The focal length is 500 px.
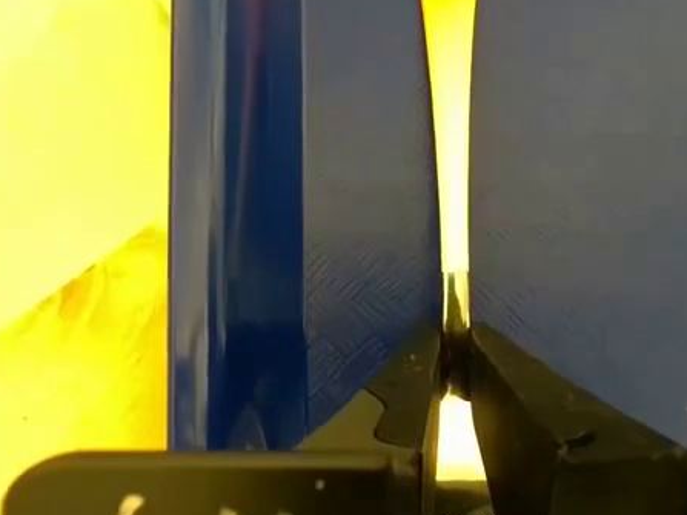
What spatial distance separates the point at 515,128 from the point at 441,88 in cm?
1.9

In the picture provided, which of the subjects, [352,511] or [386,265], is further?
[386,265]

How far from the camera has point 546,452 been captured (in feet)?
0.190

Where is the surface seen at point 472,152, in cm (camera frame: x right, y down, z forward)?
(2.9, -2.4, 11.1)

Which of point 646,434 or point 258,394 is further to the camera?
point 258,394

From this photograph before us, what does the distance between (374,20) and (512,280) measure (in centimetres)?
6.6

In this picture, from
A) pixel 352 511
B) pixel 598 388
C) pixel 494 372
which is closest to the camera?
pixel 352 511

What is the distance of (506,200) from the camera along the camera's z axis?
110 mm

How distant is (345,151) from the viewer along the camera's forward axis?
11.2cm

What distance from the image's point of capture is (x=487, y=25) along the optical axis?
0.366ft

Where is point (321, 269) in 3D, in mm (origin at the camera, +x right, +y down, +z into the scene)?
(-4, 3, 111)

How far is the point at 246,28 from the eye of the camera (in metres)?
0.111

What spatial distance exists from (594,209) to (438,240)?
38mm

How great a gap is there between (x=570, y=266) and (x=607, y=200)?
1.8cm

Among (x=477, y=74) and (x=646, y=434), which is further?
(x=477, y=74)

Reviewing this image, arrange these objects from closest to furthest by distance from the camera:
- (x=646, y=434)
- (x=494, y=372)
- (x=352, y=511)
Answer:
(x=352, y=511)
(x=646, y=434)
(x=494, y=372)

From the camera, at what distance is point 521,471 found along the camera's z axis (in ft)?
0.221

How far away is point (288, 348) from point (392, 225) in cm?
3.5

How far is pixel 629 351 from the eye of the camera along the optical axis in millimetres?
105

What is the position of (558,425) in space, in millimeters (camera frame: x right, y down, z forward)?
(27, 21, 59)

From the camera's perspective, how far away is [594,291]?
0.107 m

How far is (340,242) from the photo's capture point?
0.111m

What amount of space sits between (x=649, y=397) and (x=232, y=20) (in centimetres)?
12.4
